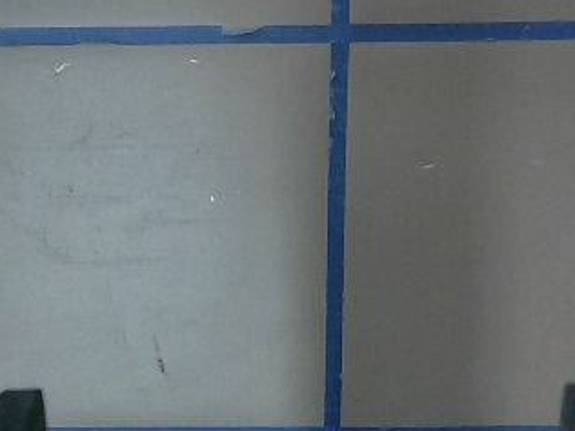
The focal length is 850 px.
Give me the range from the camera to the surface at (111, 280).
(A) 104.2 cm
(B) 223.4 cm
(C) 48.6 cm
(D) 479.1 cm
C
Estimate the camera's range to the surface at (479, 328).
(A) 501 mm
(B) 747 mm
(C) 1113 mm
A
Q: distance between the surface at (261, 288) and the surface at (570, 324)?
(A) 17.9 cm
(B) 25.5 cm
A
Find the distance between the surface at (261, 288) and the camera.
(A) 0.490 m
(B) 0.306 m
A
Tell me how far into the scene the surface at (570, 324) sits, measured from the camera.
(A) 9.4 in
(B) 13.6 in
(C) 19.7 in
C
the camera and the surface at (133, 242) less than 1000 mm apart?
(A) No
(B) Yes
B
